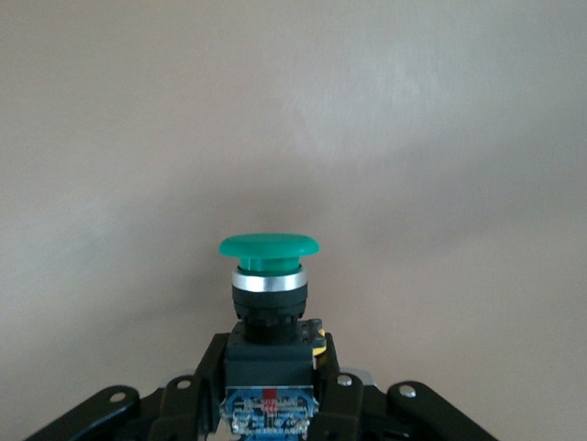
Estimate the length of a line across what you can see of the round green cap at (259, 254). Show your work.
Physical span: about 3.9 cm
Opposite edges: (221, 254), (313, 254)
Span in pixels = 313 - 221 = 92 px
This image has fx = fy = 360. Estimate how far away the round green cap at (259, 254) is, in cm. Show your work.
Depth = focal length * physical span / span in pixels = 360 * 3.9 / 92 = 15.3 cm
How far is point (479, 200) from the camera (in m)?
0.265
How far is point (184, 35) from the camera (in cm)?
24.5
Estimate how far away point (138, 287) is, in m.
0.283
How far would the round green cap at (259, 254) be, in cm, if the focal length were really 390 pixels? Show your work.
Depth = focal length * physical span / span in pixels = 390 * 3.9 / 92 = 16.5 cm
